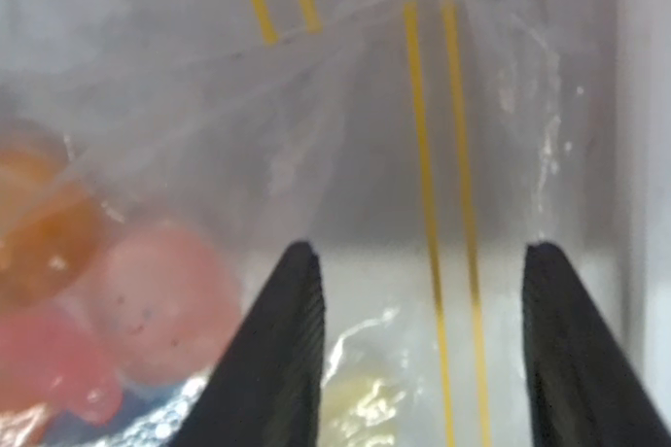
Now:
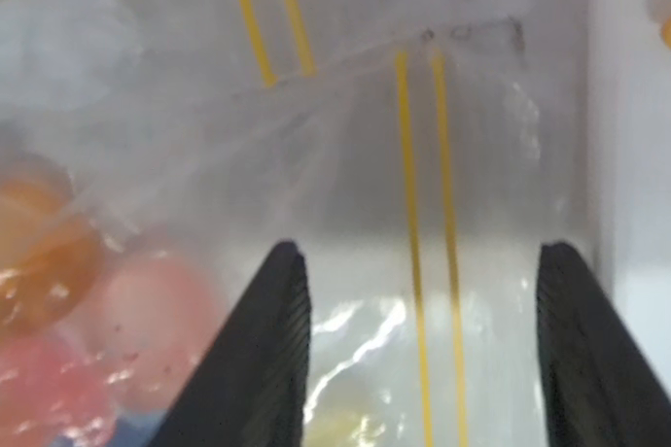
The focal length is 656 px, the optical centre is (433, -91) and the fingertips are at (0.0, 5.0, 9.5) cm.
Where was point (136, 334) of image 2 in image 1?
[140, 306]
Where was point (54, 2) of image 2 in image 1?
out of view
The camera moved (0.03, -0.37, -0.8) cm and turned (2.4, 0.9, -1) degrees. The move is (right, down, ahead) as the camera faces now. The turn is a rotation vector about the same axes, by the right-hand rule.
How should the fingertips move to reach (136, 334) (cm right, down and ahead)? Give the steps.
In image 1: (140, 306)
Lens distortion: small
With the camera's turn undone = (140, 306) rotated by (-2.4, -0.9, 1) degrees = (112, 342)
Shift in x = 112 - 136 = -24 px
Pixels from centre = 112 - 433 = -321 px
Depth = (focal length * move right - pixels from centre * move ahead) / shift = (656 * 0.03 - (-321) * (-0.8)) / (-24) = (19.68 - 256.8) / (-24) = -237.12 / (-24) = 9.9 cm
Right of the camera: about -4.5 cm
Down from the camera: about 6.0 cm
From the fingertips = (right, down, depth) - fingertips = (-4.5, 6.0, 9.9) - (0.0, 5.0, 9.5) = (-4.5, 1.0, 0.4) cm
Is that point where the fingertips would close? maybe
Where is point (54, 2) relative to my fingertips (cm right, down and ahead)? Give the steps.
In image 1: out of view, so can't triangulate
Estimated depth: about 9.4 cm
Right of the camera = (x - centre x) * depth / focal length = (54 - 433) * 9.4 / 656 = -5.4 cm
Down from the camera = (y - centre y) * depth / focal length = (2 - (-91)) * 9.4 / 656 = 1.3 cm
From the fingertips = (right, down, depth) - fingertips = (-5.4, 1.3, 9.4) - (0.0, 5.0, 9.5) = (-5.4, -3.7, -0.1) cm
Is that point where the fingertips would close? no
